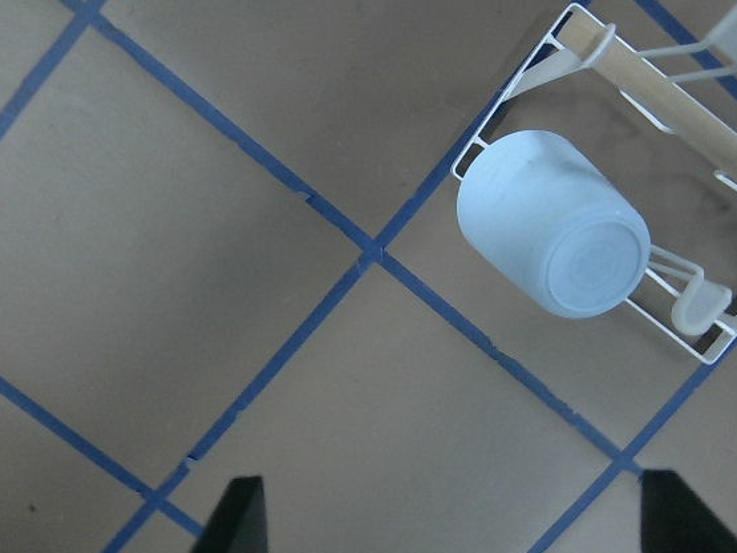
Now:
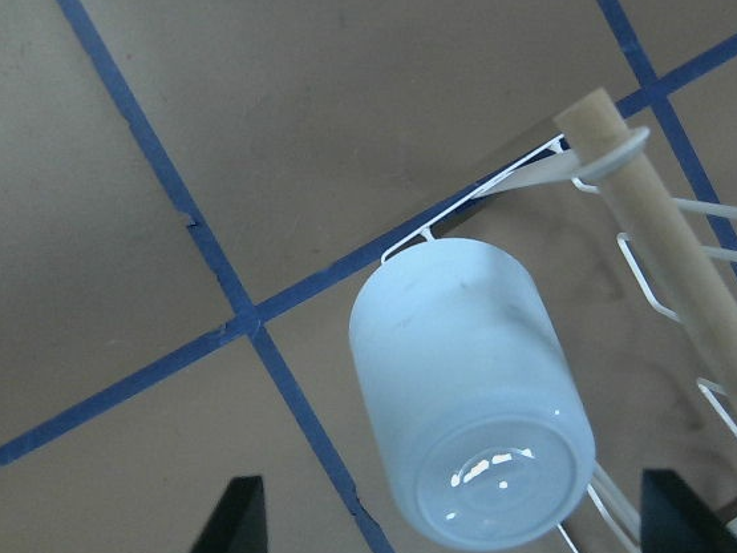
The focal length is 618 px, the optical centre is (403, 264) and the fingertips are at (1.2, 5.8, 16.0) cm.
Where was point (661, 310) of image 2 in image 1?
[669, 131]
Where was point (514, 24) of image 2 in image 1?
out of view
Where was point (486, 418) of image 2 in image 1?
[576, 230]
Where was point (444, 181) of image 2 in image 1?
[476, 97]
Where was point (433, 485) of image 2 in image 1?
[557, 282]
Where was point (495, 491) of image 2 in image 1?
[595, 272]
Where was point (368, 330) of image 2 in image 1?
[478, 215]
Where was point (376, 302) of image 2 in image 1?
[475, 196]
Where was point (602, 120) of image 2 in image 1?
[585, 29]
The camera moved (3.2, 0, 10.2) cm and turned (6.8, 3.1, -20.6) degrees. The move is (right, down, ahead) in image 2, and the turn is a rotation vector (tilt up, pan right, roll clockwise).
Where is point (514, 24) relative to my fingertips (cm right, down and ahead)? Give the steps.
Match in image 1: out of view, so can't triangulate
Estimated depth ≈ 31.3 cm
Right of the camera = (x - centre x) · depth / focal length = (514 - 403) · 31.3 / 618 = 5.6 cm
Down from the camera = (y - centre y) · depth / focal length = (24 - 264) · 31.3 / 618 = -12.2 cm
Offset = (right, down, depth) - fingertips = (5.6, -12.2, 31.3) - (1.2, 5.8, 16.0) = (4.4, -18.0, 15.3) cm
Would closing now pinch that exact spot? no
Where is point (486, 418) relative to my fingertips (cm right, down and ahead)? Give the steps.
Match in image 1: (576, 230)
Lens distortion: small
Corrected for the turn = (576, 230) rotated by (-6.8, -3.1, 20.6) degrees = (530, 359)
Parallax in y = 359 - 418 = -59 px
Pixels from centre = 359 - 264 = 95 px
Depth = (focal length · move down - pixels from centre · move ahead) / parallax = (618 · 0 - 95 · 10.2) / (-59) = (0 - 969) / (-59) = -969 / (-59) = 16.4 cm
Right of the camera = (x - centre x) · depth / focal length = (486 - 403) · 16.4 / 618 = 2.2 cm
Down from the camera = (y - centre y) · depth / focal length = (418 - 264) · 16.4 / 618 = 4.1 cm
Offset = (right, down, depth) - fingertips = (2.2, 4.1, 16.4) - (1.2, 5.8, 16.0) = (1.0, -1.7, 0.4) cm
Would closing now pinch that exact spot? maybe
